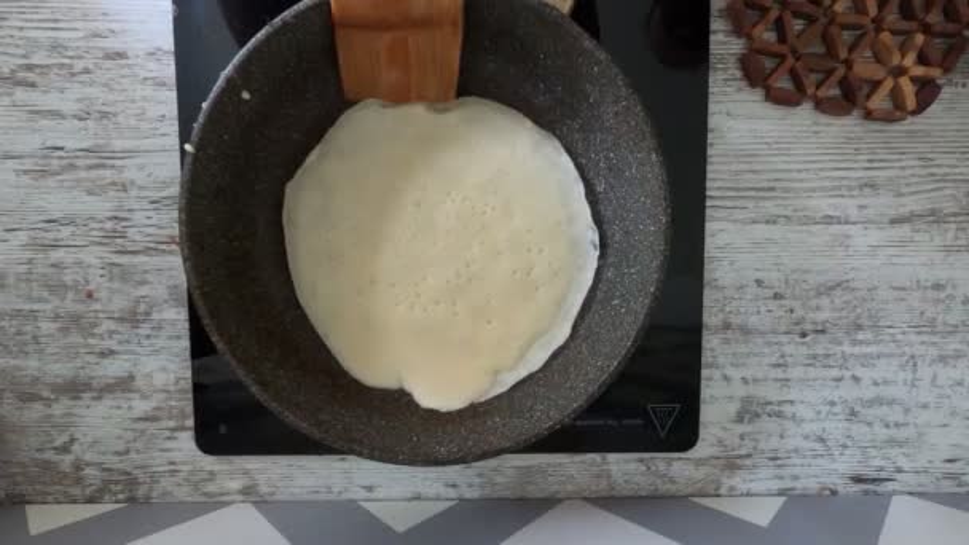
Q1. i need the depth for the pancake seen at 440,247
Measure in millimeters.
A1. 720 mm

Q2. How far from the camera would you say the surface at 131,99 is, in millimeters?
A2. 742 mm

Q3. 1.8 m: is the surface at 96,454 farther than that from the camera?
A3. no

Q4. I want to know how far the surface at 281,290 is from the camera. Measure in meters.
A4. 0.723 m

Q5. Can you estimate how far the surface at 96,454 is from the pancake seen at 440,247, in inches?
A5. 9.8 in

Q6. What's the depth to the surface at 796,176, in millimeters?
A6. 756 mm

